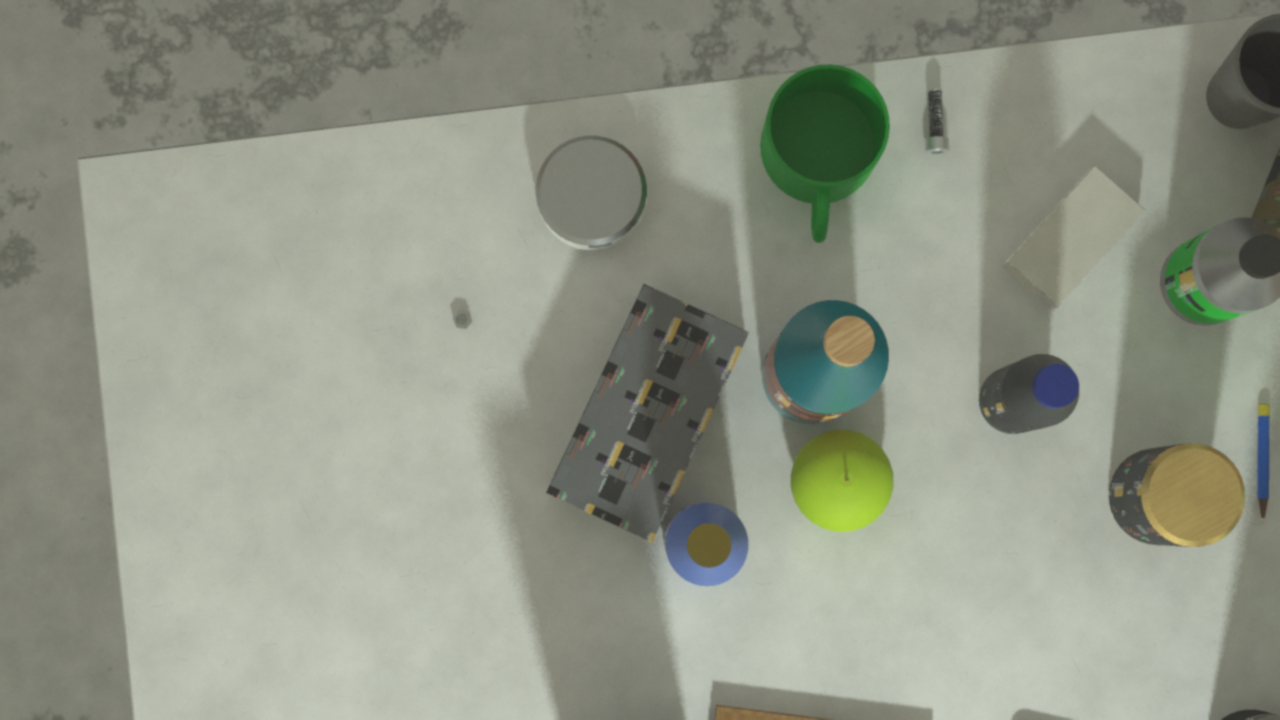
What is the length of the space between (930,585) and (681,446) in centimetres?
22.6

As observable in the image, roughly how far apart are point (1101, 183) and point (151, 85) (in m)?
1.254

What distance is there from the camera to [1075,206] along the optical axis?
1.493 metres

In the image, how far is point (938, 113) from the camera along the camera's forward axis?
1511 mm

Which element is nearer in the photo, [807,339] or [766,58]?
[807,339]

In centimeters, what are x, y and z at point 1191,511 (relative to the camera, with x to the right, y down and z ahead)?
(39.2, 10.8, 139.0)

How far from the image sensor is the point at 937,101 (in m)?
1.512

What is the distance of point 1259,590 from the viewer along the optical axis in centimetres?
149.4

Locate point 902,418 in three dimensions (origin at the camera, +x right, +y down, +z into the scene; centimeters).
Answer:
(20.2, 4.5, 150.7)

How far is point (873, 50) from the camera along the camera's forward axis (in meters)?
2.312

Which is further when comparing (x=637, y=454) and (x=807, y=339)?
(x=637, y=454)

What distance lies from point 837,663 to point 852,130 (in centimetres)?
41.1

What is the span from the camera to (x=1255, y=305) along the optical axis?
4.593 ft

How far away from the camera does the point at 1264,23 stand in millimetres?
1421

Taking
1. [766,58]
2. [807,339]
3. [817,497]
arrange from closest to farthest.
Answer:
[807,339], [817,497], [766,58]

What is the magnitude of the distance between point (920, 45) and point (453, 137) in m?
0.940

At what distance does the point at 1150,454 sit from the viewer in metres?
1.430
